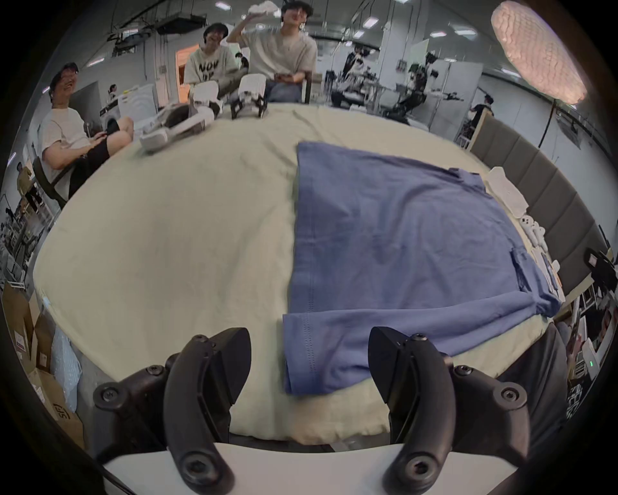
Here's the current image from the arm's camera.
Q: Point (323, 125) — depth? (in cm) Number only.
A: 50.1
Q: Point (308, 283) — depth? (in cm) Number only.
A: 16.9
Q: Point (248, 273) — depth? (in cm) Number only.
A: 17.2
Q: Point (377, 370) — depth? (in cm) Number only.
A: 8.9
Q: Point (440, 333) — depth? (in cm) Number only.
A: 14.4
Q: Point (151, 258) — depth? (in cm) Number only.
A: 16.5
